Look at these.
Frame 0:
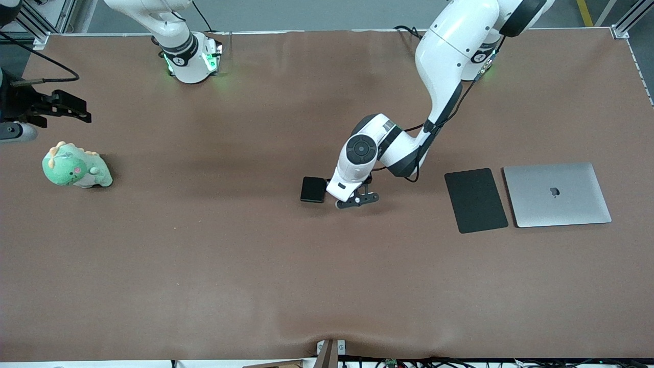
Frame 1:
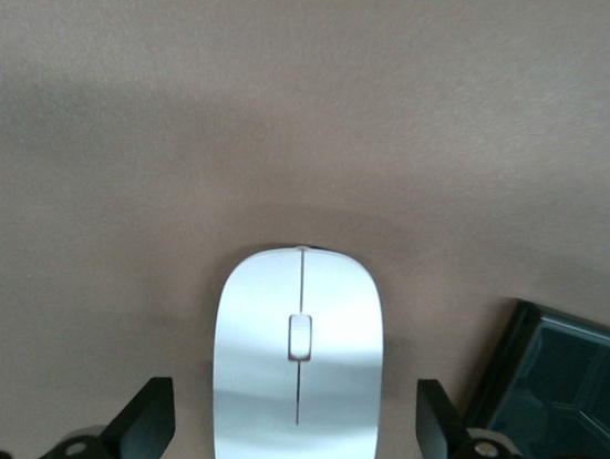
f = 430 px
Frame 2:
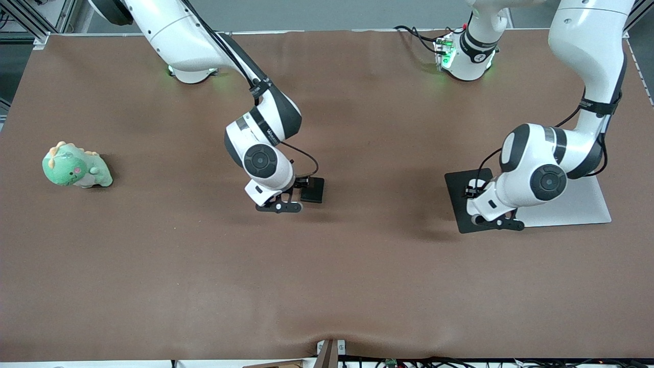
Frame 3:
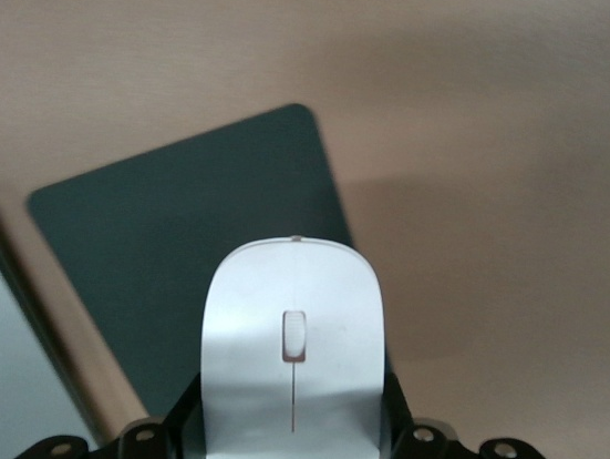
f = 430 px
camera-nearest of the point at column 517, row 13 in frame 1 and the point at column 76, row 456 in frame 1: point at column 76, row 456 in frame 1
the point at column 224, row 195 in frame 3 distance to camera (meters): 0.226
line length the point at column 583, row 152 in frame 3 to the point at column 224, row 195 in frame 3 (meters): 0.185
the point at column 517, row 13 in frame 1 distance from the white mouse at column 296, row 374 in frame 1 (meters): 0.133
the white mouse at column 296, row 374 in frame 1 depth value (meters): 0.133
